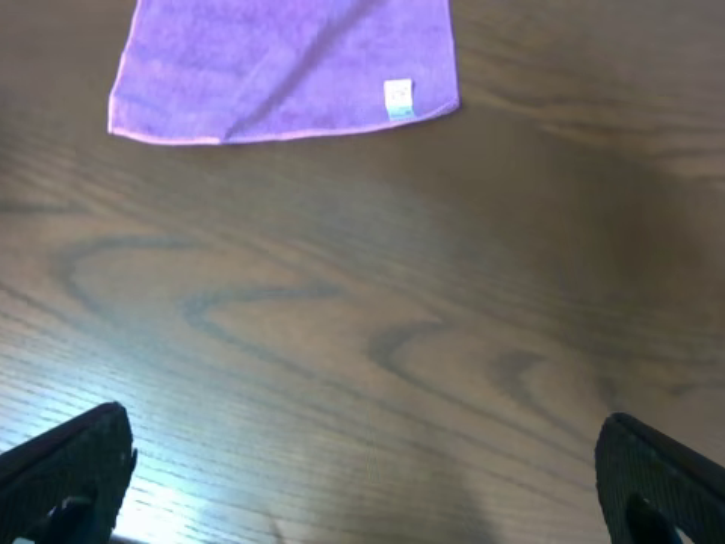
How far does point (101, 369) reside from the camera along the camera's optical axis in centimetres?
33.5

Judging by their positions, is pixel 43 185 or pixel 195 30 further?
pixel 195 30

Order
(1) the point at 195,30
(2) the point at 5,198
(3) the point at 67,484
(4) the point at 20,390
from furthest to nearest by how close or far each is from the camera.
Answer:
(1) the point at 195,30 > (2) the point at 5,198 > (4) the point at 20,390 > (3) the point at 67,484

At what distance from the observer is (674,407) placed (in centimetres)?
36.4

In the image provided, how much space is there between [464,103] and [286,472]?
12.24 inches

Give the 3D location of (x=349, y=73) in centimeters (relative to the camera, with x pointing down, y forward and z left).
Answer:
(-15.9, 39.1, 1.0)

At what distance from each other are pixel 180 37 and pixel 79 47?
0.078m

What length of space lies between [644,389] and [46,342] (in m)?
0.432

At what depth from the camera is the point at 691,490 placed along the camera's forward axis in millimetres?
68

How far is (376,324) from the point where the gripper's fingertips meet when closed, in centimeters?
26.2

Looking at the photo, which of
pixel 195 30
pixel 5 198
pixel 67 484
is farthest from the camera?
pixel 195 30

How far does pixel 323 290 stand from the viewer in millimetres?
358

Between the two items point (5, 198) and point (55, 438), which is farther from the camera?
point (5, 198)

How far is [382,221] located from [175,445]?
0.703 ft

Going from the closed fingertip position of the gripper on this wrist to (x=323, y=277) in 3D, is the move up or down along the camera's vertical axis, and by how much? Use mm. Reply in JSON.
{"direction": "up", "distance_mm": 31}

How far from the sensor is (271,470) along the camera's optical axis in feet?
1.092

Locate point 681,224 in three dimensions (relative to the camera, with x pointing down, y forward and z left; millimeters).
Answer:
(-38, 393, -258)

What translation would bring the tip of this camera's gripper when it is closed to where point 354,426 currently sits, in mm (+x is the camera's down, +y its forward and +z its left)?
(74, 248, 5)

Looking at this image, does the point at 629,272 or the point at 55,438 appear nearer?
the point at 55,438

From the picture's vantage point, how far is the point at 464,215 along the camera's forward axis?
0.378 m

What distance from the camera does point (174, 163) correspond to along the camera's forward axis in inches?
14.43

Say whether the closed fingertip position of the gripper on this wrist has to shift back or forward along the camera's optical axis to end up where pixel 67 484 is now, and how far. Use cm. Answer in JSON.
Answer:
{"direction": "back", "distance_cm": 2.0}

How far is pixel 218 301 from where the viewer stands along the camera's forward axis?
350 mm

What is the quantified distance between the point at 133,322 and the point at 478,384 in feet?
0.817

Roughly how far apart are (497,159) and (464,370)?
6.62 inches

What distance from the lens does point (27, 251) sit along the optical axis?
0.346 m

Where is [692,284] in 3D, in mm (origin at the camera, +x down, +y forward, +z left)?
(10, 384, -260)
